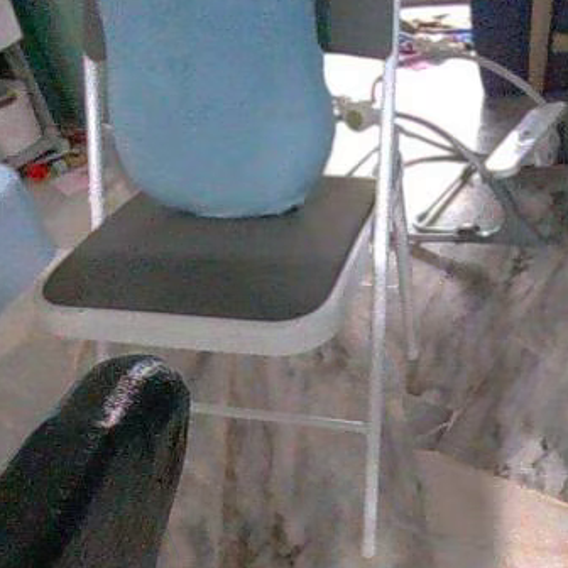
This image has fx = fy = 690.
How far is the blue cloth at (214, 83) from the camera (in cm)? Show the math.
True size ≈ 27.7 cm
Opposite edges: (109, 96), (321, 71)
Size in pixels = √((321 − 109)² + (96 − 71)²) = 213 px
Distance = focal length × true size / size in pixels = 690 × 27.7 / 213 = 89.7 cm
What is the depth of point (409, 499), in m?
1.027
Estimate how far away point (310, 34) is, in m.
0.830
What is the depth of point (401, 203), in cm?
99.8
